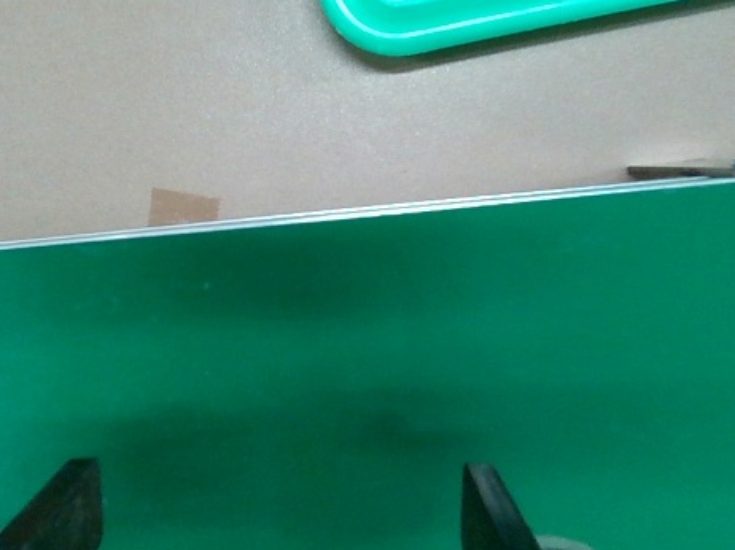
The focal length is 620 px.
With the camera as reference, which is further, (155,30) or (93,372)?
(155,30)

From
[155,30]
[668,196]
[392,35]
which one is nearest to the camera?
[668,196]

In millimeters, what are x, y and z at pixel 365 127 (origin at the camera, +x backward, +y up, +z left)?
(-256, 61, 1)

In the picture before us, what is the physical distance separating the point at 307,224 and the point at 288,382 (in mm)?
52

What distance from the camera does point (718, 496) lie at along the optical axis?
0.216 metres

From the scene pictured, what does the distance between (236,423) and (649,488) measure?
0.140 m

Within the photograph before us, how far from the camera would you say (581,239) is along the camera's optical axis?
197 millimetres

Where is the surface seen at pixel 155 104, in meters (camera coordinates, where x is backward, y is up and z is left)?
(-0.251, 0.072, 0.089)

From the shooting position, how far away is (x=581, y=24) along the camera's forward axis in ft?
0.822

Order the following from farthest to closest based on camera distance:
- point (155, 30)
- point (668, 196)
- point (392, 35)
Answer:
point (155, 30) > point (392, 35) > point (668, 196)

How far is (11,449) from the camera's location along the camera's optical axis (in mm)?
204

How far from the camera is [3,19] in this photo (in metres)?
0.241

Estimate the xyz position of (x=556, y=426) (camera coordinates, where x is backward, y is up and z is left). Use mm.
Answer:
(-209, -50, -62)

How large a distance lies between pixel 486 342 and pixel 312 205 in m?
0.100

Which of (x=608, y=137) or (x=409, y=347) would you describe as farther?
(x=608, y=137)

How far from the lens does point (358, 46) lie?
0.746 feet

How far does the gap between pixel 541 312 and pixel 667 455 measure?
66 mm

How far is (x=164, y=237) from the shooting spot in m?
0.191

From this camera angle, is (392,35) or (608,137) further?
(608,137)

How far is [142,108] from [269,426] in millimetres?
143

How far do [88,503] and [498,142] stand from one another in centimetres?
20.0

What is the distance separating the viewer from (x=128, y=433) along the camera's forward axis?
204 millimetres

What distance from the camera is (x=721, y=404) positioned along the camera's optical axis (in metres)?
0.210
